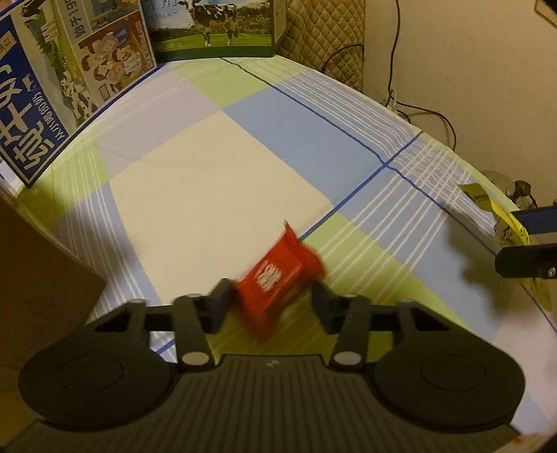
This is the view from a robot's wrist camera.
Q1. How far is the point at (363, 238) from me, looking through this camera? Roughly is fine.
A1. ~0.18 m

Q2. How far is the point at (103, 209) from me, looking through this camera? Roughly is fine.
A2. ~0.20 m

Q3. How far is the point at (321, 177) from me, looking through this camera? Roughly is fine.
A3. ~0.21 m

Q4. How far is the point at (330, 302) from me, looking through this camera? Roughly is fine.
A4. ~0.11 m

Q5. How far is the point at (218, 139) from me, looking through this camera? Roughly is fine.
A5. ~0.24 m

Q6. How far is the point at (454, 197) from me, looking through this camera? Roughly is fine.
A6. ~0.20 m

